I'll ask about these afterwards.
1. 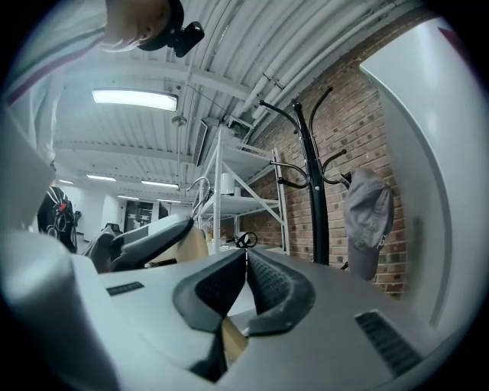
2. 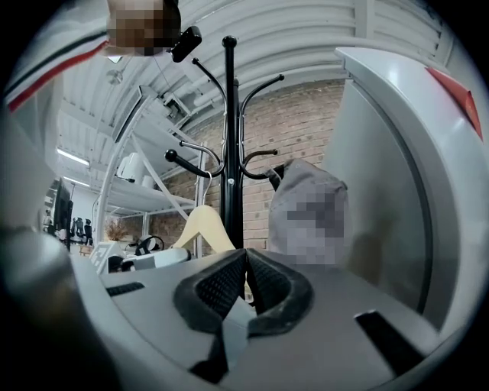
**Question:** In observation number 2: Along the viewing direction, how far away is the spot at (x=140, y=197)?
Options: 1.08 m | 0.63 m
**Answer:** 0.63 m

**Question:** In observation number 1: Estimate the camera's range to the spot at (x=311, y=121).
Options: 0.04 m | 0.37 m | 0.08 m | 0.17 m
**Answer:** 0.37 m

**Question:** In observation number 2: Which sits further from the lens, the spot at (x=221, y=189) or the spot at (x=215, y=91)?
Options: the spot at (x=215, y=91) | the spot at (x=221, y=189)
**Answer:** the spot at (x=215, y=91)

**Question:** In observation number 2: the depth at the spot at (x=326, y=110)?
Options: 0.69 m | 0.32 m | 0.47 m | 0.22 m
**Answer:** 0.69 m

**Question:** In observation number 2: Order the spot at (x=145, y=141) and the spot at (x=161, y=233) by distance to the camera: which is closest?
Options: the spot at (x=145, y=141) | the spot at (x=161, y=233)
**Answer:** the spot at (x=145, y=141)

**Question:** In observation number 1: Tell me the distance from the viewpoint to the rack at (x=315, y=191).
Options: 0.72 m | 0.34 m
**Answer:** 0.34 m

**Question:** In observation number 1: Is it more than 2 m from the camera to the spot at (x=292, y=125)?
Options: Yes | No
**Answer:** No

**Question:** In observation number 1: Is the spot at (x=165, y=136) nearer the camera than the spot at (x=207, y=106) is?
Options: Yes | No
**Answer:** No

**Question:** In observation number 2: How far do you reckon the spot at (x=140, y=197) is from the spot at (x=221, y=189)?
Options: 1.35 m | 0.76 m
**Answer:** 0.76 m

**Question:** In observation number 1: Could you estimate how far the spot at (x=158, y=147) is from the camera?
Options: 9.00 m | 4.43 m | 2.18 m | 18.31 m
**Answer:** 2.18 m

